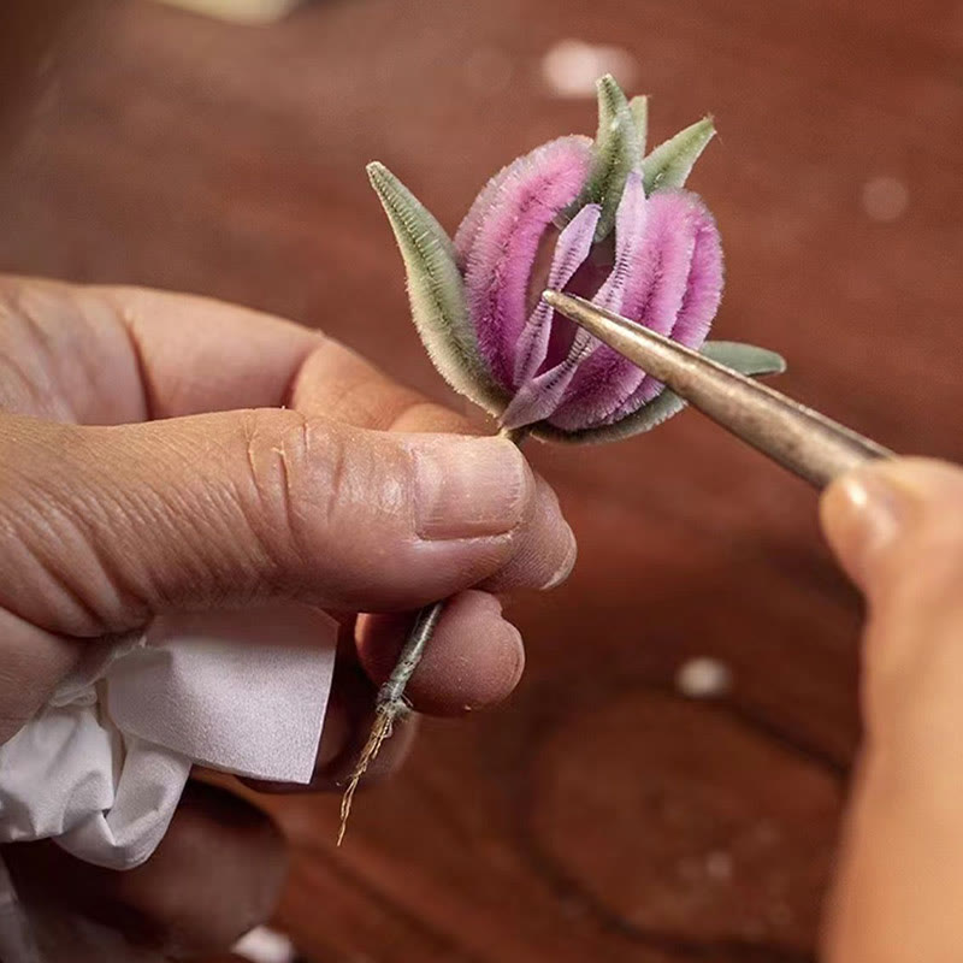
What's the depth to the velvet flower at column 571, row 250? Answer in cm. Approximately 24.0 centimetres.
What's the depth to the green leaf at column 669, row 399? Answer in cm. Approximately 24.8 centimetres.
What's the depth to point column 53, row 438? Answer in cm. Approximately 23.7 centimetres.
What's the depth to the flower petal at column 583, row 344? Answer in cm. Approximately 24.3 centimetres.
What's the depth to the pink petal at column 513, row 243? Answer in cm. Approximately 24.4 centimetres.
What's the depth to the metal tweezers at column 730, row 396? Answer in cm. Approximately 21.7 centimetres.
